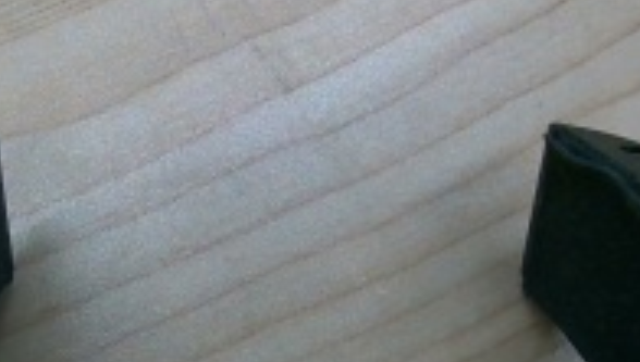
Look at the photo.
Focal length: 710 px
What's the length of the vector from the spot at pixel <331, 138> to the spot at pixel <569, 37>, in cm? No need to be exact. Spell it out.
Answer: five centimetres
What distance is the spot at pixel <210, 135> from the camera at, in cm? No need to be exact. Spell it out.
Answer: eleven centimetres
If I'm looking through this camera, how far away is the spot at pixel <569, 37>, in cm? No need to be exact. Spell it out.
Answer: thirteen centimetres
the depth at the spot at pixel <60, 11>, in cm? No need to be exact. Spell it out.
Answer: twelve centimetres
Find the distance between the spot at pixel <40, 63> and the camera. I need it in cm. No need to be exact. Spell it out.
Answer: eleven centimetres
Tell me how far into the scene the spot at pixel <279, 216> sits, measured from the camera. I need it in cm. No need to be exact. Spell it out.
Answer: eleven centimetres
